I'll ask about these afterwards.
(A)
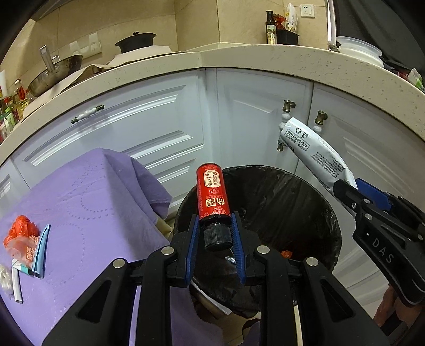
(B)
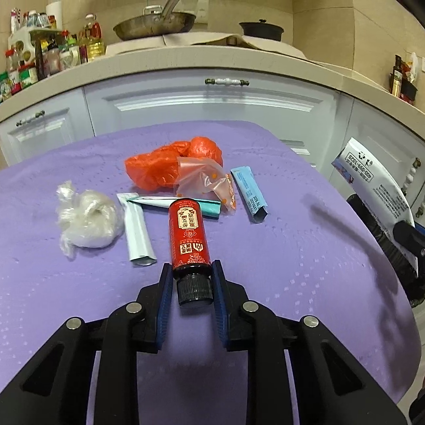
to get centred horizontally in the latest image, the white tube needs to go right.
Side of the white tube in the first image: right.
